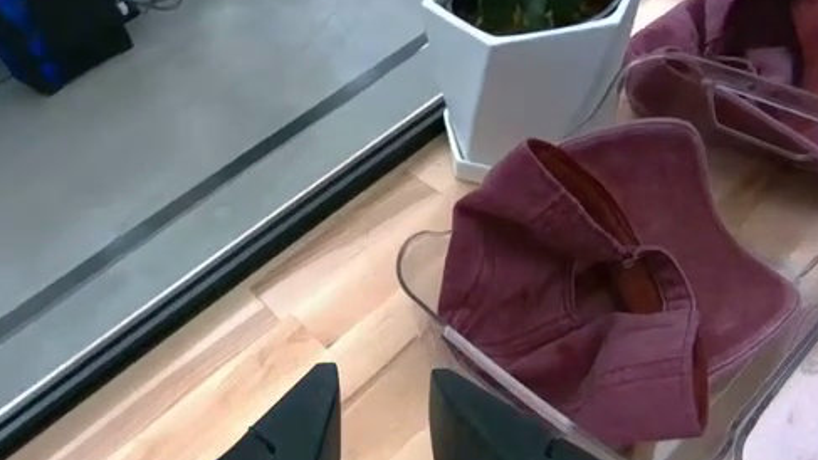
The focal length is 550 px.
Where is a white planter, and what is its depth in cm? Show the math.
Position in the image: (524, 83)
Edge pixels: (437, 78), (612, 78)
Size in the image = 612 - 437 = 175 px
Physical size ~ 12.0 cm
Depth = focal length * physical size / size in the image = 550 * 12.0 / 175 = 37.7 cm
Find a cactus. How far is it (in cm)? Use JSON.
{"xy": [509, 15], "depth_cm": 35.3}
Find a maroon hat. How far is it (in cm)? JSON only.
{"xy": [607, 291], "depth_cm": 29.5}
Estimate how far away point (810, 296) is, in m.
0.34
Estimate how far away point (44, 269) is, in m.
1.87
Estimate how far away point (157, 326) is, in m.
0.41
